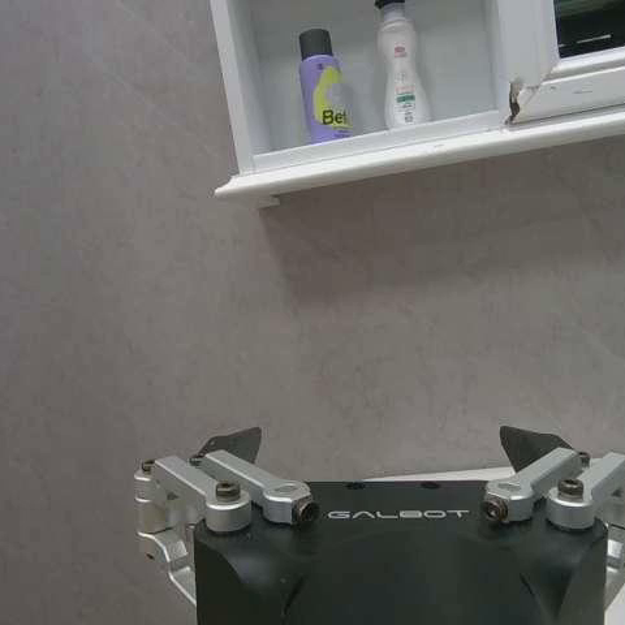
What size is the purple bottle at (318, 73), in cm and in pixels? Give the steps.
True span: about 11.7 cm
Edge pixels: (310, 29), (332, 139)
Span in pixels = sqrt((332 - 310)^2 + (139 - 29)^2) = 112 px
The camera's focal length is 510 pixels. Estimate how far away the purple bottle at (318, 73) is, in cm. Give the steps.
Distance = focal length * true span / span in pixels = 510 * 11.7 / 112 = 53.3 cm
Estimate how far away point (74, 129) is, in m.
0.658
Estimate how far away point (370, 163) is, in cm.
48.8
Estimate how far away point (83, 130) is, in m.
0.656
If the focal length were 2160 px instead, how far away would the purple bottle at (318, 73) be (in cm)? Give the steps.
Distance = focal length * true span / span in pixels = 2160 * 11.7 / 112 = 225.6 cm
